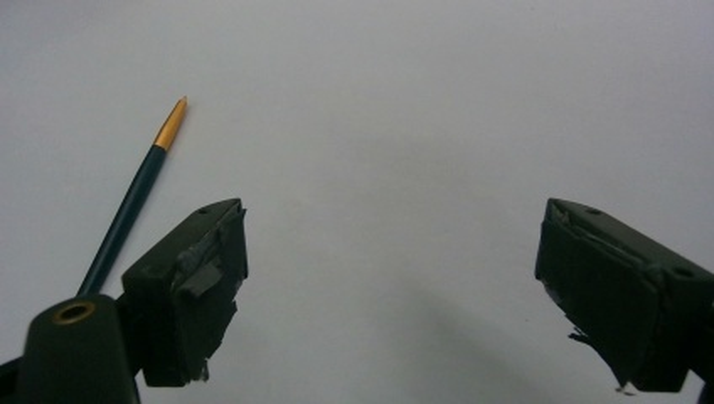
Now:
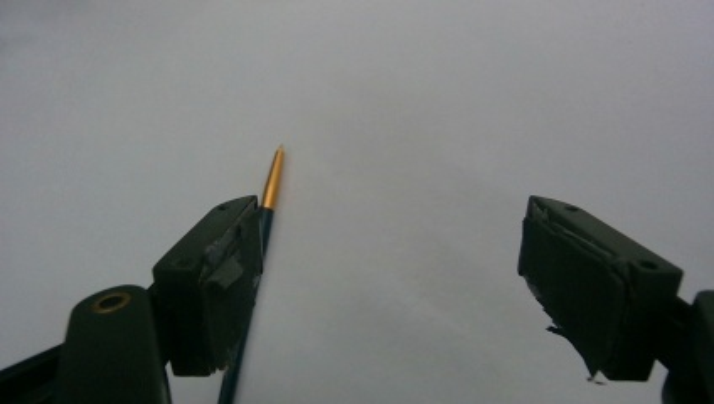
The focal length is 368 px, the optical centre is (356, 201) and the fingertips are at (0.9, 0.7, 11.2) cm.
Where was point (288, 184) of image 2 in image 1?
[187, 129]
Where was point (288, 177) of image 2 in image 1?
[189, 124]
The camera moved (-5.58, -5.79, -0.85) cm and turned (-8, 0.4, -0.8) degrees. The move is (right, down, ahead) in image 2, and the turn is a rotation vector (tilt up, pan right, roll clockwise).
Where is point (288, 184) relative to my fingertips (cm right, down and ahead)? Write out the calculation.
Match in image 1: (187, 129)
Lens distortion: small
With the camera's turn undone = (187, 129) rotated by (8, -0.4, 0.8) degrees = (179, 71)
Disparity in y = 71 − 184 = -113 px
Pixels from centre = 71 − 201 = -130 px
Depth = (focal length × move down − pixels from centre × move ahead) ÷ disparity = (368 × (-5.79) − (-130) × (-0.85)) ÷ (-113) = (-2130.72 − 110.5) ÷ (-113) = -2241.22 ÷ (-113) = 19.8 cm
Right of the camera = (x − centre x) × depth ÷ focal length = (288 − 356) × 19.8 ÷ 368 = -3.7 cm
Down from the camera = (y − centre y) × depth ÷ focal length = (184 − 201) × 19.8 ÷ 368 = -0.9 cm
From the fingertips = (right, down, depth) − fingertips = (-3.7, -0.9, 19.8) − (0.9, 0.7, 11.2) = (-4.6, -1.6, 8.6) cm
If I closed now, would that point be between the fingertips? no
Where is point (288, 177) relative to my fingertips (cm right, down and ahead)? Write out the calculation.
Match in image 1: (189, 124)
Lens distortion: small
With the camera's turn undone = (189, 124) rotated by (8, -0.4, 0.8) degrees = (180, 66)
Disparity in y = 66 − 177 = -111 px
Pixels from centre = 66 − 201 = -135 px
Depth = (focal length × move down − pixels from centre × move ahead) ÷ disparity = (368 × (-5.79) − (-135) × (-0.85)) ÷ (-111) = (-2130.72 − 114.75) ÷ (-111) = -2245.47 ÷ (-111) = 20.2 cm
Right of the camera = (x − centre x) × depth ÷ focal length = (288 − 356) × 20.2 ÷ 368 = -3.7 cm
Down from the camera = (y − centre y) × depth ÷ focal length = (177 − 201) × 20.2 ÷ 368 = -1.3 cm
From the fingertips = (right, down, depth) − fingertips = (-3.7, -1.3, 20.2) − (0.9, 0.7, 11.2) = (-4.6, -2.0, 9.0) cm
If I closed now, would that point be between the fingertips? no
